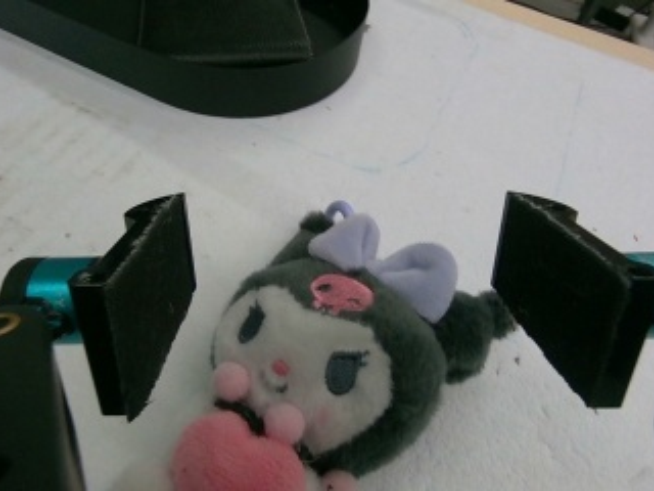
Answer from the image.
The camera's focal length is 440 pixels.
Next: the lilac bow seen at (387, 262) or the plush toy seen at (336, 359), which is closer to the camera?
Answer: The plush toy.
